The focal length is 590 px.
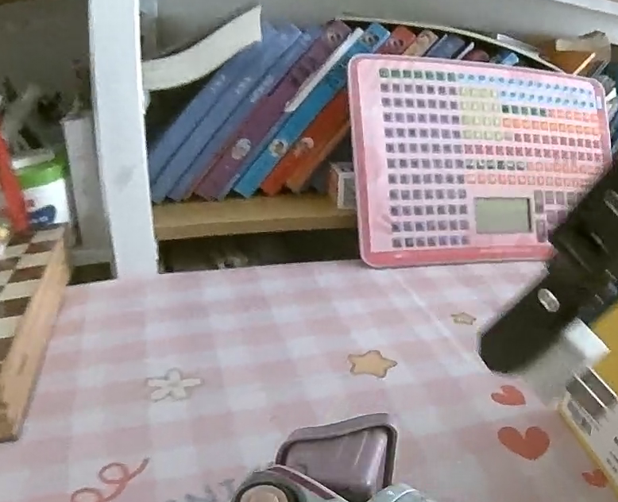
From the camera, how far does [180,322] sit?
484mm

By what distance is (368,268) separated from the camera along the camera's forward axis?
58.5cm

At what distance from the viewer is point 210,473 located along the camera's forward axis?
319mm

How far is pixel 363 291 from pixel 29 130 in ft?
1.411

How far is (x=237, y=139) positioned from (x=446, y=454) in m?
0.416

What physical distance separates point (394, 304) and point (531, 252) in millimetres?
204

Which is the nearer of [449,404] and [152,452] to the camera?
[152,452]

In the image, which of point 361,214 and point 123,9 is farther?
point 361,214

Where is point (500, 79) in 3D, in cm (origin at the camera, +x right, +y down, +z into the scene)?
(20.5, -19.8, 62.0)

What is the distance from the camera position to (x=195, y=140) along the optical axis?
62.4 centimetres

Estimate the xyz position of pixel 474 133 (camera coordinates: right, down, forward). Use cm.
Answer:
(17.2, -13.1, 61.0)

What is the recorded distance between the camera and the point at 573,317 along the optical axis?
0.168 meters

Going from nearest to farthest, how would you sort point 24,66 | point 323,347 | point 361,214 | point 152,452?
point 152,452, point 323,347, point 361,214, point 24,66

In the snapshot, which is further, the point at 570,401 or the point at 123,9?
the point at 123,9

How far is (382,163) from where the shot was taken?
1.926 feet

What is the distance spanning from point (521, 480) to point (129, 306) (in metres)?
0.358

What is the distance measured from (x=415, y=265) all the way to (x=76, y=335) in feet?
1.082

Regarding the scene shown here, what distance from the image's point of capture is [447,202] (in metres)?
0.600

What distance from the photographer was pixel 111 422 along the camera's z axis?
0.361 m

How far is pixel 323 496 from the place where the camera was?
0.371ft

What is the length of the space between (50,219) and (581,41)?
708 mm

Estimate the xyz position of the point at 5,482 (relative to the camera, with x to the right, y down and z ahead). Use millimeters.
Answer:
(-187, 129, 305)

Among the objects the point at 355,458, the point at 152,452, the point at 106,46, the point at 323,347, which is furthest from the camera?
the point at 106,46
